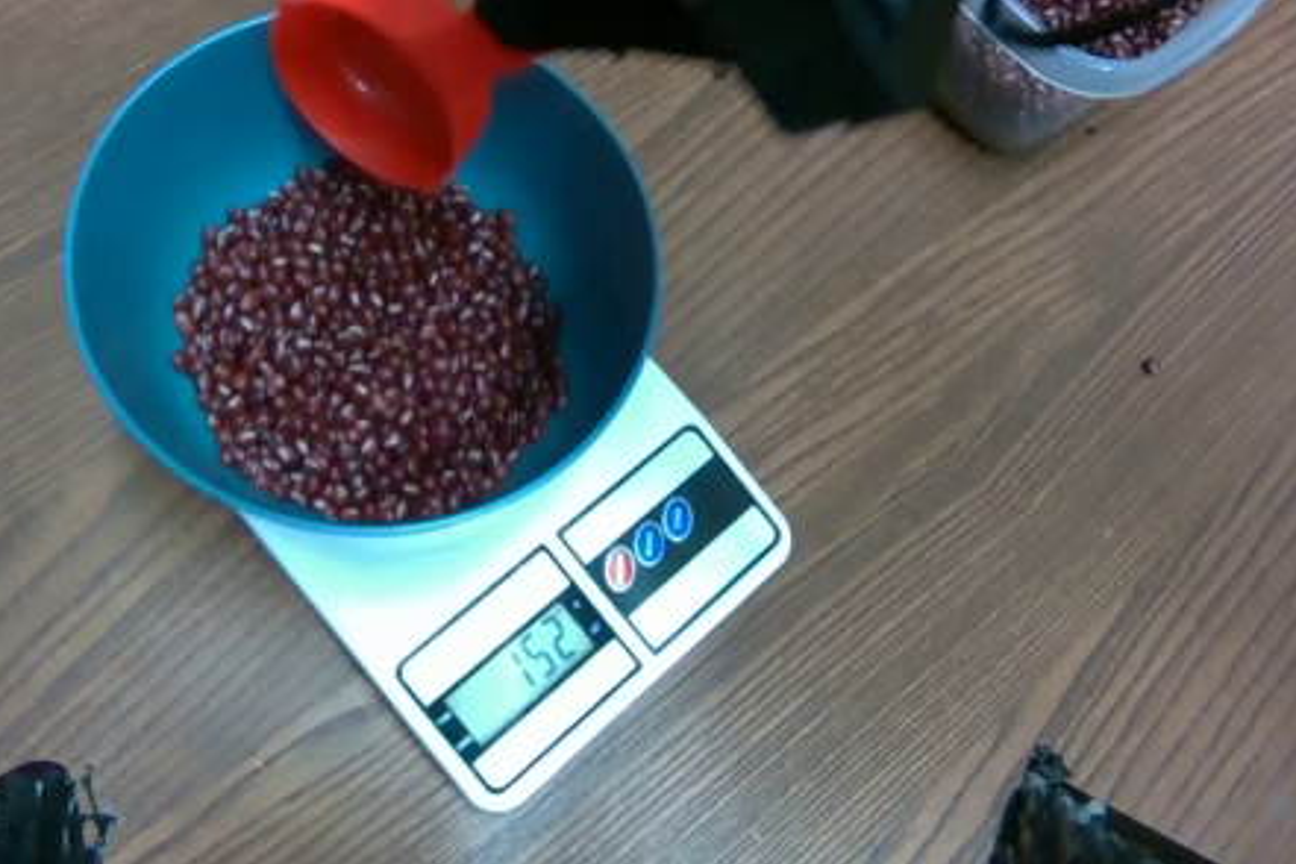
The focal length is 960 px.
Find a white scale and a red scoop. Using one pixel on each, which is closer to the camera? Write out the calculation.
White scale: at (512, 621), depth: about 32.8 cm
Red scoop: at (389, 57), depth: about 26.9 cm
Depths: 26.9 < 32.8
Closer: red scoop
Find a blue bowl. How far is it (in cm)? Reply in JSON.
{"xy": [207, 142], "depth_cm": 30.3}
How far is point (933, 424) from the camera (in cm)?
39.4
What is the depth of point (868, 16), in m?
0.142
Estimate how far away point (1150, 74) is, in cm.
37.0
